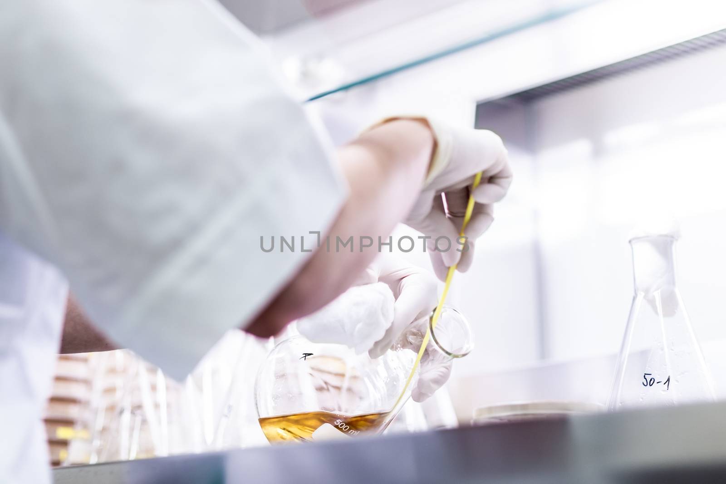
### With the gripper opened to 5 cm, will the white latex glove near [456, 192] fit between the fingers?
[A] Yes [B] No
[B]

### What's the range from the camera to the yellow pipette?
[A] 47 cm [B] 77 cm
[B]

